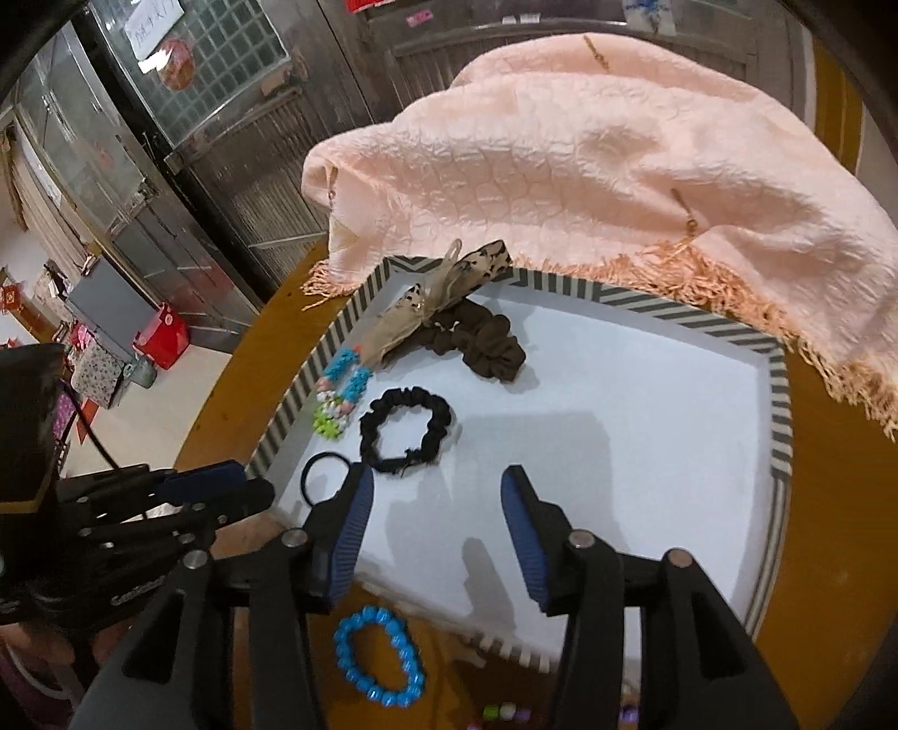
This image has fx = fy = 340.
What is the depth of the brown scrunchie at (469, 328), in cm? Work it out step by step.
Actual size ≈ 3.6 cm
Edge pixels: (463, 356), (483, 306)
Apparent size = sqrt((483 - 463)^2 + (356 - 306)^2) = 54 px
Depth = focal length * actual size / apparent size = 340 * 3.6 / 54 = 22.7 cm
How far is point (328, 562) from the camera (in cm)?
7.2
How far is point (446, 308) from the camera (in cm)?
22.8
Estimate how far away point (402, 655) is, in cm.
15.1
